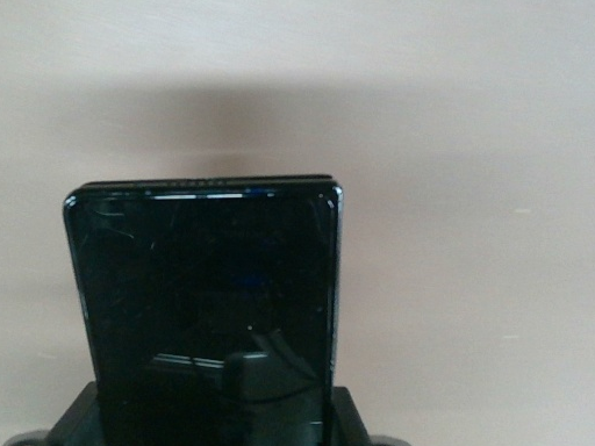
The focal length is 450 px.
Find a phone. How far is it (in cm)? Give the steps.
Pixel: (208, 277)
Endpoints: (90, 345), (334, 345)
Apparent span = 334 - 90 = 244 px
Real span ≈ 6.8 cm
Depth = focal length * real span / apparent span = 450 * 6.8 / 244 = 12.5 cm
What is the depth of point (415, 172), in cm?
22.7
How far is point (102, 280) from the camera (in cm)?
11.8
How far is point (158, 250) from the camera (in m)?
0.114
